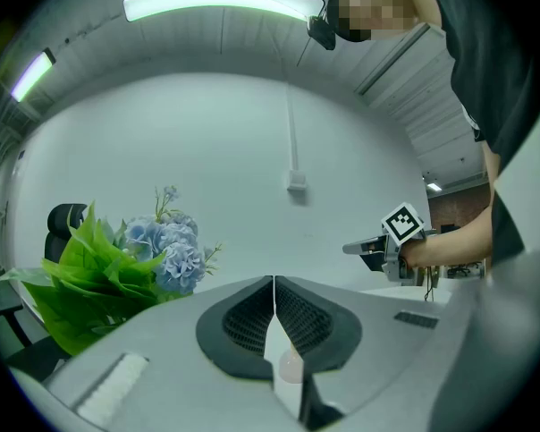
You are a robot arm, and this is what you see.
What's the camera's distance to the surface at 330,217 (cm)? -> approximately 68.6 centimeters
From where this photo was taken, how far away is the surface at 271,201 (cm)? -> approximately 62.1 centimeters
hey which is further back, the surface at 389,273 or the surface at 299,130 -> the surface at 299,130
